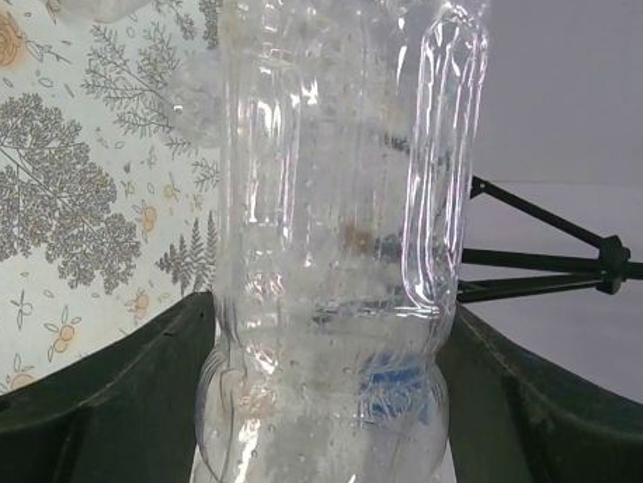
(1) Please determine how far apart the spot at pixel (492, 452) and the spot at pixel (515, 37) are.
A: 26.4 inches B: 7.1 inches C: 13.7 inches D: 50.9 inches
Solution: A
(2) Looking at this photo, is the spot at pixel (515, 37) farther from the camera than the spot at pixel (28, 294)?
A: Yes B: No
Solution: A
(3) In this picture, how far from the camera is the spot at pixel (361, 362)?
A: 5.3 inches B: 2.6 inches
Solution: A
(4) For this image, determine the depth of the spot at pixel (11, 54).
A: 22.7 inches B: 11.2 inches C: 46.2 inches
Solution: B
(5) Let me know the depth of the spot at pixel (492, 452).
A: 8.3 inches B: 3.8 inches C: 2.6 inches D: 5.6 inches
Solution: B
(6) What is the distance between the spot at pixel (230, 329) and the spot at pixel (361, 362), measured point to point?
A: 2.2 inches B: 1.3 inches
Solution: B
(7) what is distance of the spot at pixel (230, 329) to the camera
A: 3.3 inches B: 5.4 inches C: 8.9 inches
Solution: B
